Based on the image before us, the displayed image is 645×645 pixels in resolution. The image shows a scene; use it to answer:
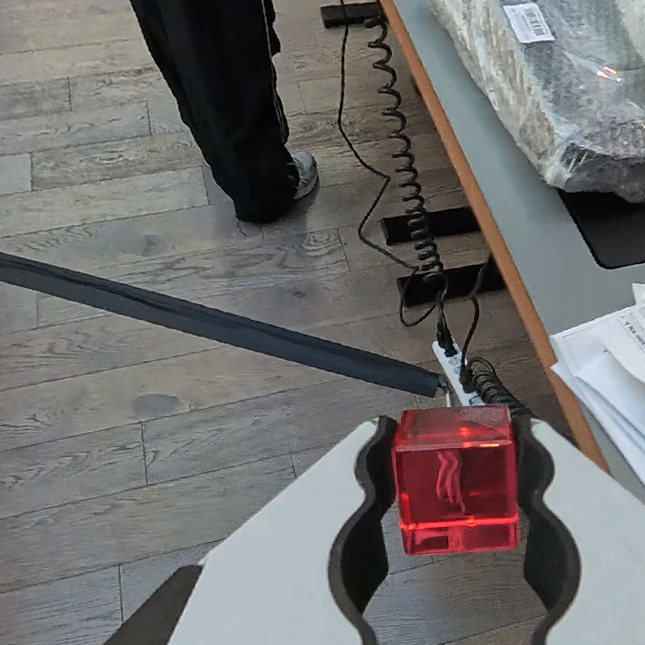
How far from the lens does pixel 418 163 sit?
6.912 feet

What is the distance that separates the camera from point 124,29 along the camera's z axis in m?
2.672

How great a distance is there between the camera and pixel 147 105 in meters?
2.385

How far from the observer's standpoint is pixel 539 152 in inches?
22.06

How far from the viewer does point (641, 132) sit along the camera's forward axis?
0.532m

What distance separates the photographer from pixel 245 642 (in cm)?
7.8
